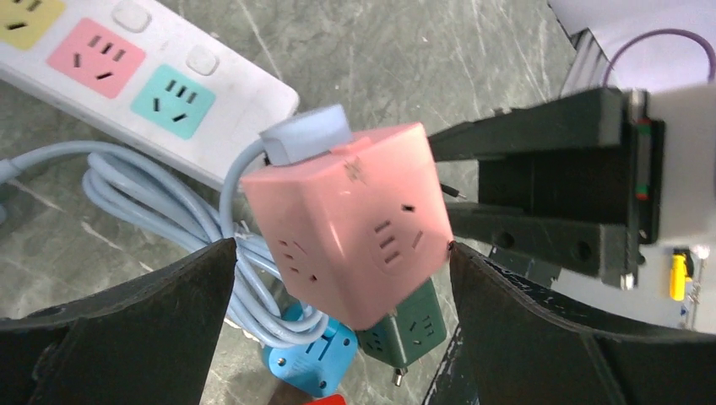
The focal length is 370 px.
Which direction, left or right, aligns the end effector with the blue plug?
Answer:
left
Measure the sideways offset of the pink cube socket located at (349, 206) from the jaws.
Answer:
0.004 metres to the right
